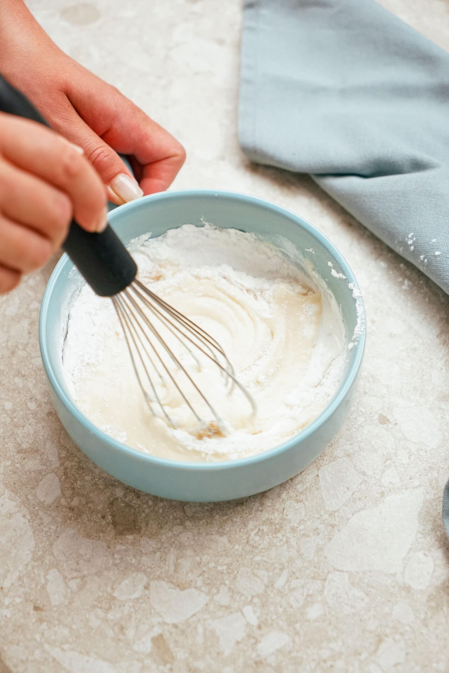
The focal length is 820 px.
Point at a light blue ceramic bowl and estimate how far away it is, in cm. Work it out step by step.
Position in the image: (225, 471)
Opposite edges: (173, 498), (233, 194)
Apparent size = sqrt((233 - 173)^2 + (498 - 194)^2) = 310 px
Real size ≈ 15.5 cm
Depth = focal length * real size / apparent size = 820 * 15.5 / 310 = 41.0 cm
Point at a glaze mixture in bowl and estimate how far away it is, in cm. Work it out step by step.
Position in the image: (246, 328)
Opposite edges: (66, 376), (341, 320)
Apparent size = sqrt((341 - 66)^2 + (376 - 320)^2) = 281 px
Real size ≈ 16.0 cm
Depth = focal length * real size / apparent size = 820 * 16.0 / 281 = 46.7 cm
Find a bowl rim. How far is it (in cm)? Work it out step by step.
Position in the image: (203, 464)
Opposite edges: (50, 380), (362, 307)
Apparent size = sqrt((362 - 50)^2 + (380 - 307)^2) = 320 px
Real size ≈ 15.7 cm
Depth = focal length * real size / apparent size = 820 * 15.7 / 320 = 40.2 cm
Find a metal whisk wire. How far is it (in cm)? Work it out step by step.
Position in the image: (149, 350)
Opposite edges: (120, 292), (252, 413)
Apparent size = sqrt((252 - 120)^2 + (413 - 292)^2) = 179 px
Real size ≈ 10.0 cm
Depth = focal length * real size / apparent size = 820 * 10.0 / 179 = 45.8 cm
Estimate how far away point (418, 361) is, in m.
0.48
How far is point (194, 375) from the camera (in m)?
0.47
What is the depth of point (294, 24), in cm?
59.5
